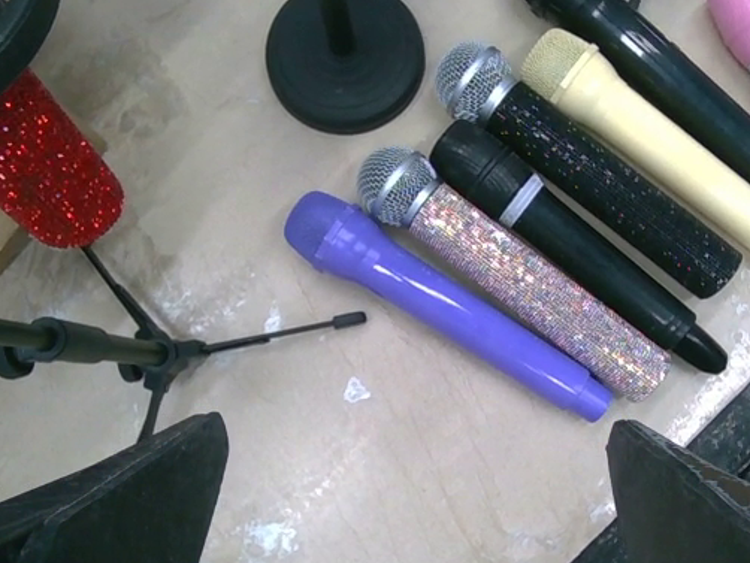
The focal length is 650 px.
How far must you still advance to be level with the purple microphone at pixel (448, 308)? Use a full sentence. Projected onto the approach axis, the distance from the fingertips to the purple microphone at pixel (448, 308) comes to 7.7 in.
